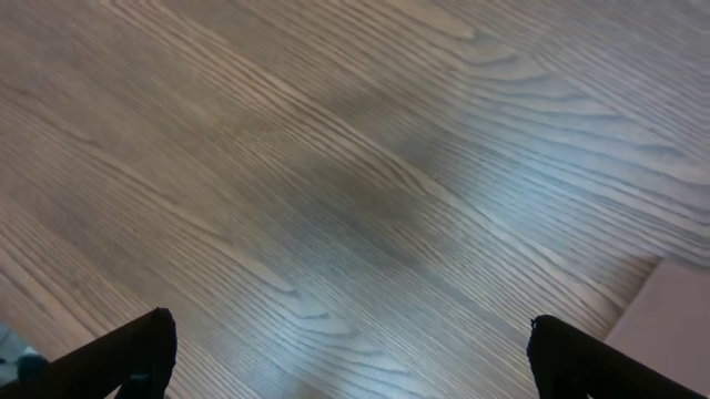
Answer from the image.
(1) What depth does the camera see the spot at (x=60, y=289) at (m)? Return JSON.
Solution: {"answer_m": 0.414}
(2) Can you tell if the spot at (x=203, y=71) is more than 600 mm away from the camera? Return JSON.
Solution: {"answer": false}
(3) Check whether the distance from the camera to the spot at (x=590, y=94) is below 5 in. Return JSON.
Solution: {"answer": false}
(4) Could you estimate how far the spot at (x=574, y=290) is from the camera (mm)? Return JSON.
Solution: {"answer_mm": 301}
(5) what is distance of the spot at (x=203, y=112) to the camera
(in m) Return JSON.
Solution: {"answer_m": 0.357}
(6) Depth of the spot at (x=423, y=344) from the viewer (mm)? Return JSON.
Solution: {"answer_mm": 333}
